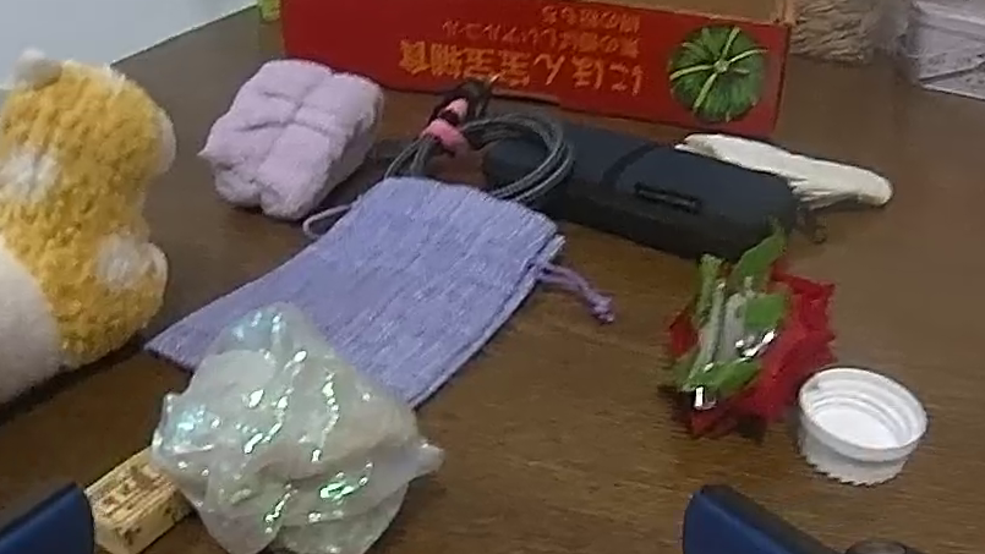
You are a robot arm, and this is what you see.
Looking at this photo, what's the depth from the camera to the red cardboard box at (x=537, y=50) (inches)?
around 20.9 inches
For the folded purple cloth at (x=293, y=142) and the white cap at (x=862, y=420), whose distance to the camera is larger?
the folded purple cloth
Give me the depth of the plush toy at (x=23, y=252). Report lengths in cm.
around 27.4 centimeters
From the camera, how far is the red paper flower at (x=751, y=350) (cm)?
around 25.6 centimeters
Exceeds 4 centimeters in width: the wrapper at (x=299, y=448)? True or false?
true
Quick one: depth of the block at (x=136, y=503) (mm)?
around 230 millimeters
